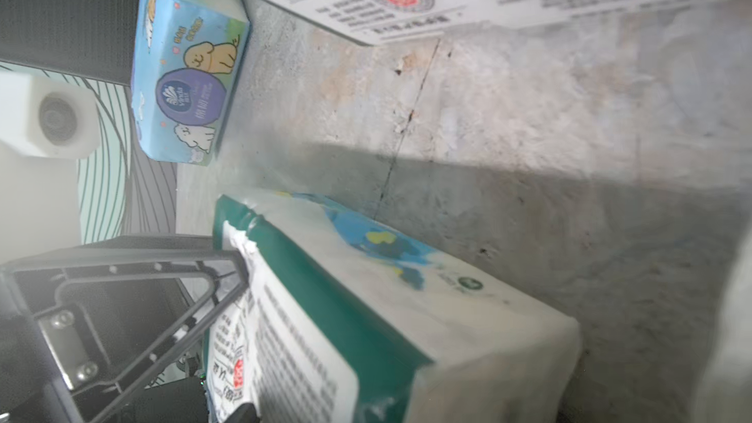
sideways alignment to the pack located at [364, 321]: Left: 0.5cm.
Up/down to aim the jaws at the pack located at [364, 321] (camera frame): Up.
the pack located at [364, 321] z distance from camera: 7.3cm.
